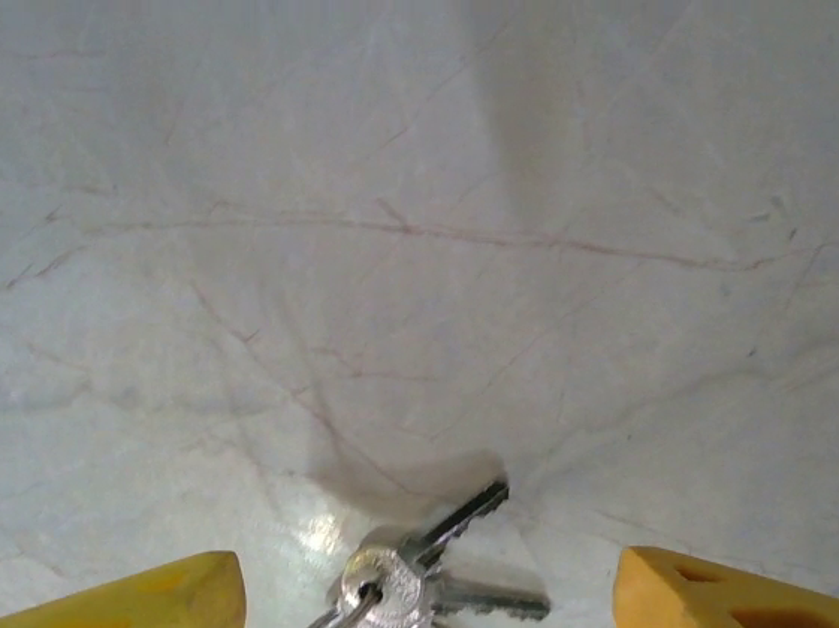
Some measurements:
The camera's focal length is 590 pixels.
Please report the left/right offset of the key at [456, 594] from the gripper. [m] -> Right by 0.006m
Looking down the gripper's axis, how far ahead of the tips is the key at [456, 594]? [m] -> 0.017m
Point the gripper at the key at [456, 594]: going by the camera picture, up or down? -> Down
